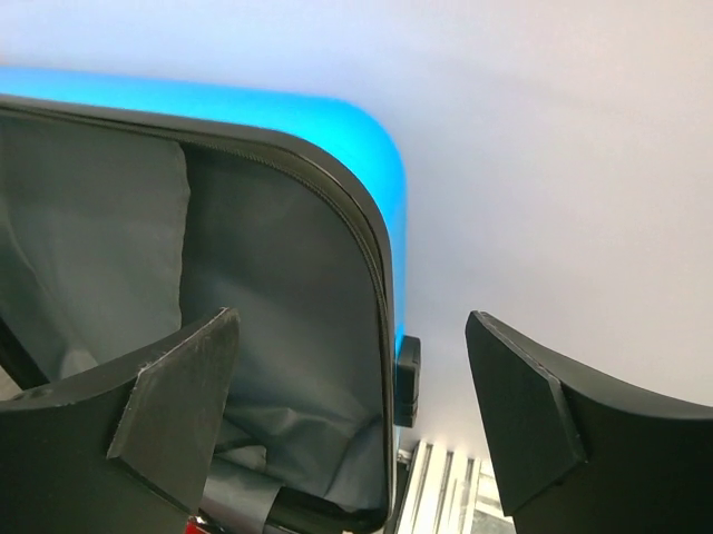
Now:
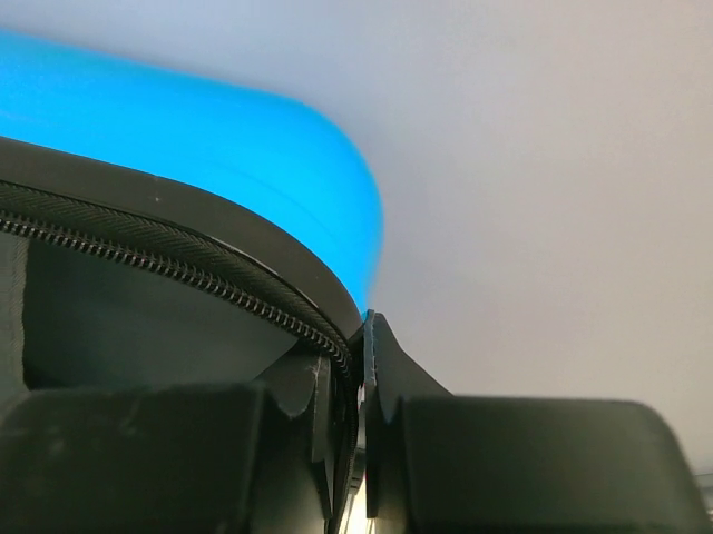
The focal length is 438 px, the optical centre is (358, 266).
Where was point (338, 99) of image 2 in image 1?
[383, 109]
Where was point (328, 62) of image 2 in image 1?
[375, 85]
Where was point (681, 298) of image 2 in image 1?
[680, 254]
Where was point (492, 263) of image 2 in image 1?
[512, 231]
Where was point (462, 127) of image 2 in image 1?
[471, 121]
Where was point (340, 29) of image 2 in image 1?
[381, 62]
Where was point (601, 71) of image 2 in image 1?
[563, 70]
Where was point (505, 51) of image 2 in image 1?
[492, 64]
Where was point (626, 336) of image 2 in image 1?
[641, 295]
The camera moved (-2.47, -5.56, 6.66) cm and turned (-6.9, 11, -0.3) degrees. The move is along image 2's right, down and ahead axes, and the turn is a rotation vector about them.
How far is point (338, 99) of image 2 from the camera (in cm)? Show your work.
Same point in image 1: (383, 109)
Lens distortion: small
With the camera's turn undone = (383, 109) rotated by (6.9, -11, 0.3) degrees = (299, 45)
Disparity in y = 45 - 99 = -54 px
Pixels from centre = 45 - 266 = -221 px
Depth = (focal length * move down - pixels from centre * move ahead) / disparity = (438 * (-5.56) - (-221) * 6.66) / (-54) = (-2435.28 - (-1471.86)) / (-54) = -963.42 / (-54) = 17.8 cm
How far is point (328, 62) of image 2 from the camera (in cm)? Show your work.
Same point in image 1: (375, 85)
Lens distortion: small
With the camera's turn undone = (375, 85) rotated by (6.9, -11, 0.3) degrees = (290, 17)
Disparity in y = 17 - 62 = -45 px
Pixels from centre = 17 - 266 = -249 px
Depth = (focal length * move down - pixels from centre * move ahead) / disparity = (438 * (-5.56) - (-249) * 6.66) / (-45) = (-2435.28 - (-1658.34)) / (-45) = -776.94 / (-45) = 17.3 cm
